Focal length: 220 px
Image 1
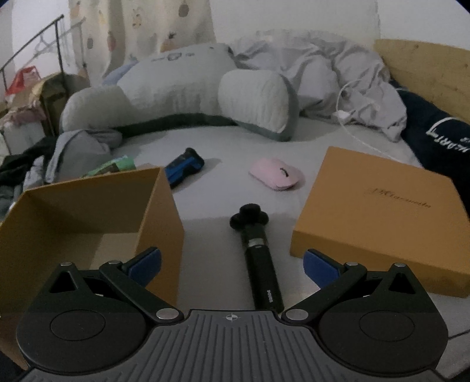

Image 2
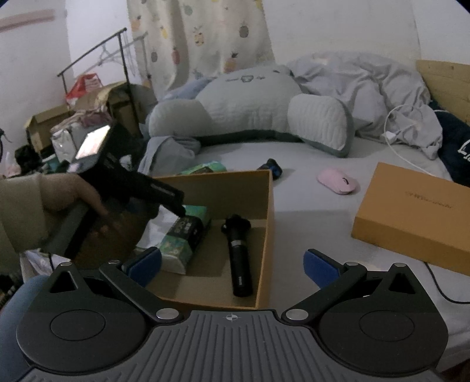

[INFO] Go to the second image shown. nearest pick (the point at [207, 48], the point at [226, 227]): the point at [226, 227]
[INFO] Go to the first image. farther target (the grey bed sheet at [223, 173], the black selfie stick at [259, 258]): the grey bed sheet
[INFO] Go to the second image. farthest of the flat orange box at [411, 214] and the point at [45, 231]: the flat orange box at [411, 214]
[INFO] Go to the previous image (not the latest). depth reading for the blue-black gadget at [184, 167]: 0.430 meters
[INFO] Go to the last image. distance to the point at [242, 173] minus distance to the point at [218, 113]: -0.402 meters
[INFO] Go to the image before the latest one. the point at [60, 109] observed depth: 1.113 meters
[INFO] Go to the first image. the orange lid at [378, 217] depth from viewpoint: 0.237 meters
